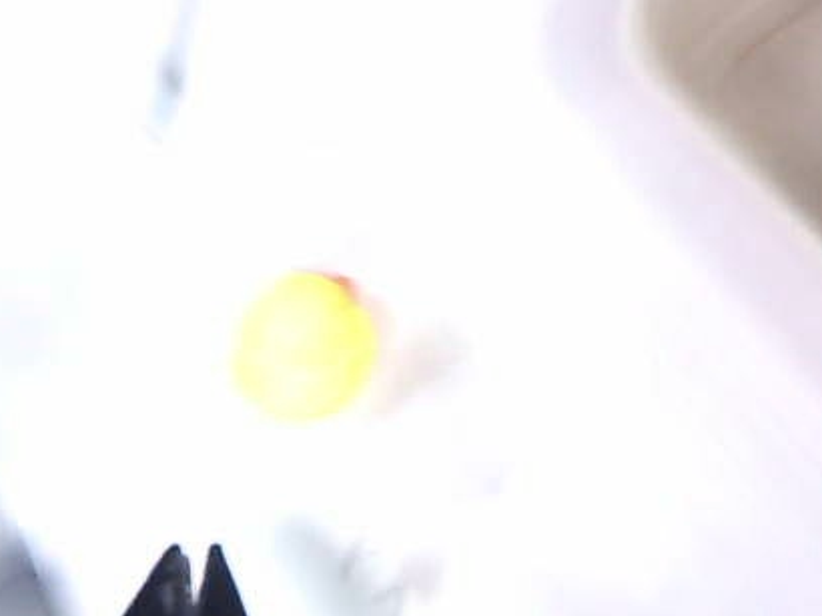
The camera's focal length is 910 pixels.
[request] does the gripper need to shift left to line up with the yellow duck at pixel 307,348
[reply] no
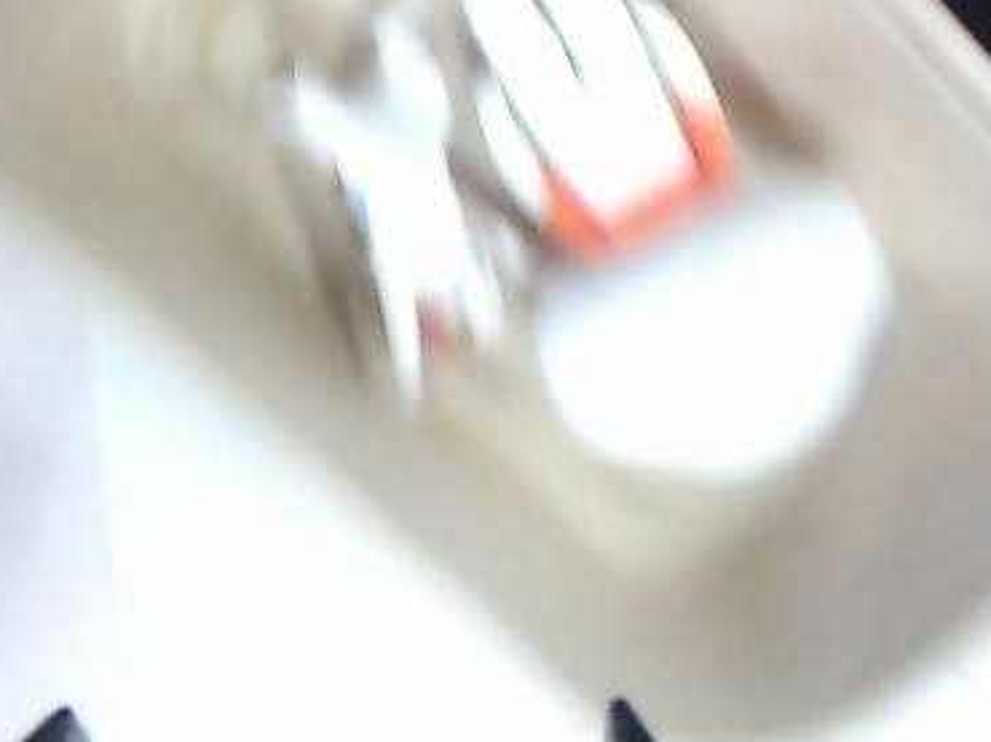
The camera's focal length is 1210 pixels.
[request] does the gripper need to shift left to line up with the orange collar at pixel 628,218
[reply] no
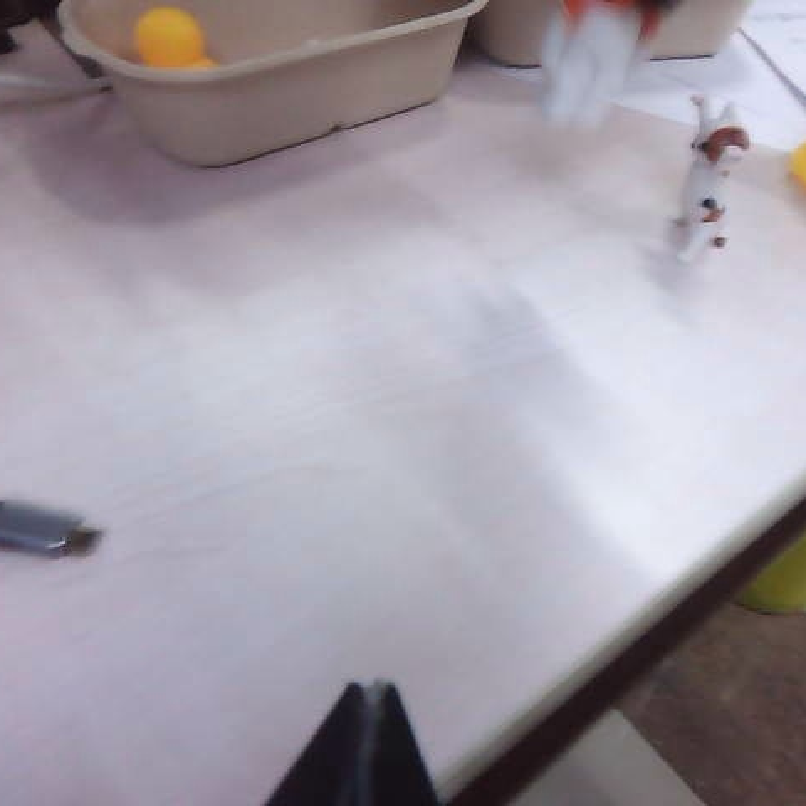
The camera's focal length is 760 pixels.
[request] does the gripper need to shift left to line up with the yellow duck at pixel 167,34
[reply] yes
